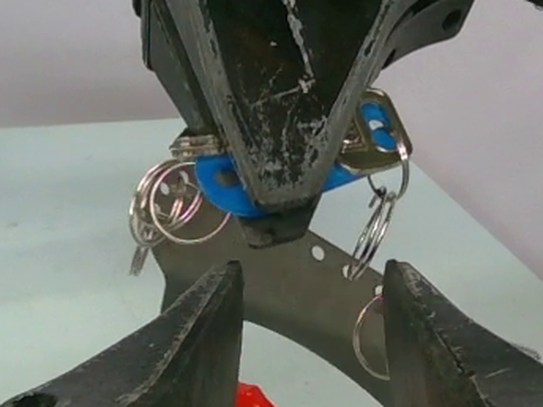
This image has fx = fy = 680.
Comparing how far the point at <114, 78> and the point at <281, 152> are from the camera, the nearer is the point at <281, 152>.
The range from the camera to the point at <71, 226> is 61.6 centimetres.
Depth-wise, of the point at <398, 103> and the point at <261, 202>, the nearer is the point at <261, 202>.
